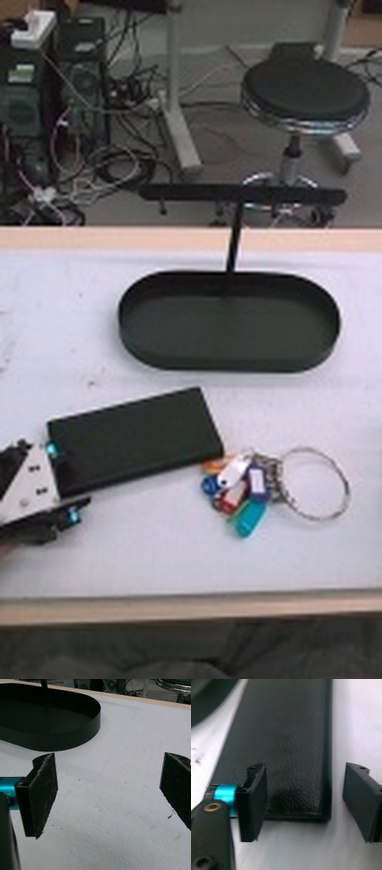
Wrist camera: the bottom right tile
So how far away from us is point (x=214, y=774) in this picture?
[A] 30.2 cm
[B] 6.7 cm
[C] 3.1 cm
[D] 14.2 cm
[D]
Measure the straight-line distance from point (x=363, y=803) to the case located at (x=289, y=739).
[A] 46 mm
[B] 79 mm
[B]
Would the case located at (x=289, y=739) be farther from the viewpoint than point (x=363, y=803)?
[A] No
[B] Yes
[B]
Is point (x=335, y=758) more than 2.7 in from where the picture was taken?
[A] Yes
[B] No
[A]
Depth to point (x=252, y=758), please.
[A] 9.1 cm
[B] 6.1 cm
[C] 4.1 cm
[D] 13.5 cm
[D]
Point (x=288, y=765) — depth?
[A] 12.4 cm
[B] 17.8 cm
[A]
